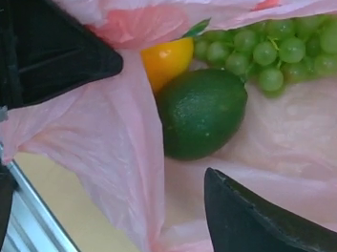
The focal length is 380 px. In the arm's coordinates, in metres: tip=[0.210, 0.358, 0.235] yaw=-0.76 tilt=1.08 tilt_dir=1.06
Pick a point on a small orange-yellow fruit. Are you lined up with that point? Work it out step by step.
Small orange-yellow fruit: at (165, 60)
Going straight down, the gripper lands at: (213, 185)
Error right in the image ≈ -0.020 m
Error up in the image ≈ 0.098 m
Image right, in the arm's axes = (cos(yaw), sin(yaw)) = (cos(-0.76), sin(-0.76)) = (0.725, -0.689)
Image up, in the arm's axes = (-sin(yaw), cos(yaw)) = (0.689, 0.725)
Move = error right × image right + error up × image up = -0.020 × (0.725, -0.689) + 0.098 × (0.689, 0.725) = (0.053, 0.085) m
Goal = tip + move = (0.210, 0.358) + (0.053, 0.085) = (0.263, 0.443) m
Length of the move = √(0.053² + 0.085²) = 0.100 m
Lined up (within 0.02 m)? 0.100 ≥ 0.02, so no
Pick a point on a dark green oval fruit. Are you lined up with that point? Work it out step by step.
Dark green oval fruit: at (200, 113)
Going straight down, the gripper lands at: (213, 185)
Error right in the image ≈ 0.005 m (measured parallel to the ground, though from here the point appears left of the landing spot)
Error up in the image ≈ 0.053 m
Image right, in the arm's axes = (cos(yaw), sin(yaw)) = (cos(-0.76), sin(-0.76)) = (0.725, -0.689)
Image up, in the arm's axes = (-sin(yaw), cos(yaw)) = (0.689, 0.725)
Move = error right × image right + error up × image up = 0.005 × (0.725, -0.689) + 0.053 × (0.689, 0.725) = (0.040, 0.035) m
Goal = tip + move = (0.210, 0.358) + (0.040, 0.035) = (0.250, 0.393) m
Length of the move = √(0.040² + 0.035²) = 0.053 m
Lined up (within 0.02 m)? 0.053 ≥ 0.02, so no
